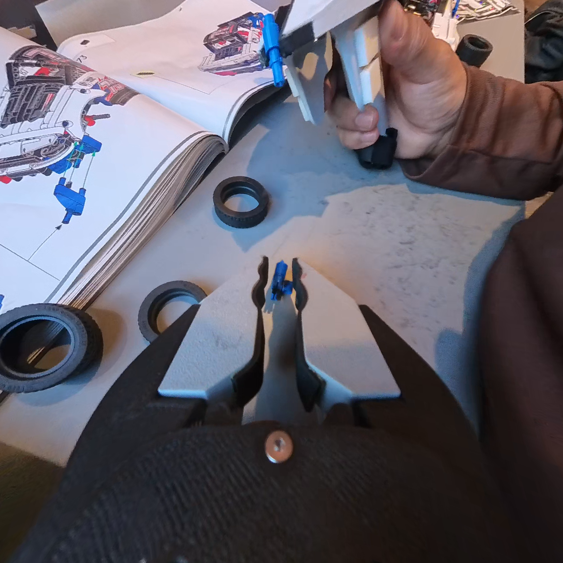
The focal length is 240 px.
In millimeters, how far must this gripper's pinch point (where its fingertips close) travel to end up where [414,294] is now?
113

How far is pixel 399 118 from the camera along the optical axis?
0.206 m

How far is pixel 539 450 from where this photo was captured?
127 mm

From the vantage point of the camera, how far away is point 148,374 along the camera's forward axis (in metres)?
0.068

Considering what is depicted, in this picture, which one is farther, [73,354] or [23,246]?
[23,246]

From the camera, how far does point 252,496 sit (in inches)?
1.69

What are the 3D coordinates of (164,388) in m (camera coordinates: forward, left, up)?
(0.065, 0.032, -0.029)

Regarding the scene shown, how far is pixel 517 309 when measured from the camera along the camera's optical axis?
0.544 feet

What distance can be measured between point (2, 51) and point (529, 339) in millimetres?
415

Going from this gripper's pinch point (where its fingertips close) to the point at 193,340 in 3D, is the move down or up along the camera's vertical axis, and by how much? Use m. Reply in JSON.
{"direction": "down", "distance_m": 0.035}

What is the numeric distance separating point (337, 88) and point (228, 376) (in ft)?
0.736

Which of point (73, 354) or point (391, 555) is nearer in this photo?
point (391, 555)

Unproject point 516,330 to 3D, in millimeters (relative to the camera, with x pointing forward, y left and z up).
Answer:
(159, -159, -33)

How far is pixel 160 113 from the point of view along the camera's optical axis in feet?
0.592

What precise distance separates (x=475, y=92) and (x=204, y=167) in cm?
22.3

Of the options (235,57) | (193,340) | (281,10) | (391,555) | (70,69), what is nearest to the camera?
(391,555)

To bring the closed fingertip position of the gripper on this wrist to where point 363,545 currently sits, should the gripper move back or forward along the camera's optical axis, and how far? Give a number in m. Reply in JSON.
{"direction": "back", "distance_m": 0.114}

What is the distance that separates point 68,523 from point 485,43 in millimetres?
564

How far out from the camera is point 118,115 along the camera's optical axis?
16.8 cm

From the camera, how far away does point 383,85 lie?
0.613ft

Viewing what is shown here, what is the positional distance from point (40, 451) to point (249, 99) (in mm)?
288

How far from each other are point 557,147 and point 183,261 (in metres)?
0.323

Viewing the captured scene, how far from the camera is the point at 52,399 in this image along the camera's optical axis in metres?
0.131

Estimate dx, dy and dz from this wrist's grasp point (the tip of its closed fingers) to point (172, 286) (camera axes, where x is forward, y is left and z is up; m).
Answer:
(-0.003, 0.069, -0.018)

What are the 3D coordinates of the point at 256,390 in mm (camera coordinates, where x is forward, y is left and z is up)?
(79, 8, -36)

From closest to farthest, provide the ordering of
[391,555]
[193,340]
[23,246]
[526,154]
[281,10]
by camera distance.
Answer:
1. [391,555]
2. [193,340]
3. [281,10]
4. [23,246]
5. [526,154]

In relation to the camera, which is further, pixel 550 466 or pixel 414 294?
pixel 414 294
